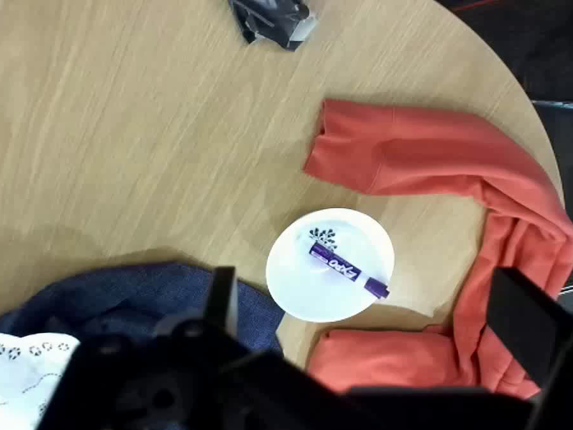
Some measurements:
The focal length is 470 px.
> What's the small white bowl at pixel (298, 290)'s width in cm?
15.2 centimetres
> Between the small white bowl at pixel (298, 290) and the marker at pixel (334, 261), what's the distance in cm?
5.9 centimetres
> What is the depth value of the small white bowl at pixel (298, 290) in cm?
57.6 centimetres
